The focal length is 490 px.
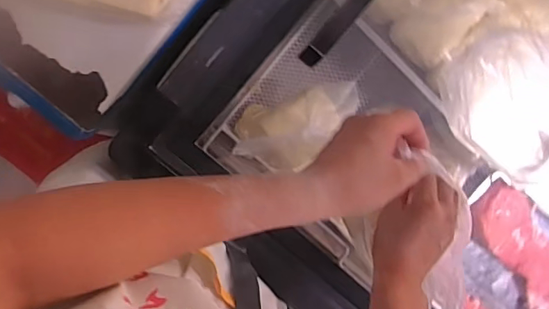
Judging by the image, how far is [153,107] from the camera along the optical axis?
2.149ft

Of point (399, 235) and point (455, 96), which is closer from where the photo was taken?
point (399, 235)

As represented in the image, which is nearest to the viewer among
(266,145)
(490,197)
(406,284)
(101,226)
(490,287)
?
(101,226)

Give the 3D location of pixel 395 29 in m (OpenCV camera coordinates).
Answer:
(0.200, -0.209, 0.829)

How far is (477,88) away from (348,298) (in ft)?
1.118

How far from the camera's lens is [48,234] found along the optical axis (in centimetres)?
32.2

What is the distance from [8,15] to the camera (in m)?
0.561

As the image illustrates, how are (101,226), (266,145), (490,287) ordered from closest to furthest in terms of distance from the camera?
(101,226)
(266,145)
(490,287)

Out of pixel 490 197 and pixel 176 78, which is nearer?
pixel 176 78

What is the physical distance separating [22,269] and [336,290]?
48.3cm

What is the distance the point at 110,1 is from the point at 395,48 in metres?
0.499

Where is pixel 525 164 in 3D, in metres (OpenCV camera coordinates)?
(0.365, 0.015, 0.746)

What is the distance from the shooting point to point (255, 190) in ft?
1.264

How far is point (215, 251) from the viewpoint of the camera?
1.927 feet

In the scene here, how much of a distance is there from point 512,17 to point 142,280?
751 mm

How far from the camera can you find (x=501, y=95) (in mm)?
707

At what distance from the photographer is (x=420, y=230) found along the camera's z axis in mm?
566

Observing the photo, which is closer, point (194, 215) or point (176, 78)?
point (194, 215)

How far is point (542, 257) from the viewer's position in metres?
1.097

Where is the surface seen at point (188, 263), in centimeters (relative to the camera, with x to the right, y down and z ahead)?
(-9.0, 11.3, 50.3)

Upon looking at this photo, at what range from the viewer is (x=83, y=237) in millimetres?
338

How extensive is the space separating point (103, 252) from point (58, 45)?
32.9 cm

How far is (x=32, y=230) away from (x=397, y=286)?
0.393 meters
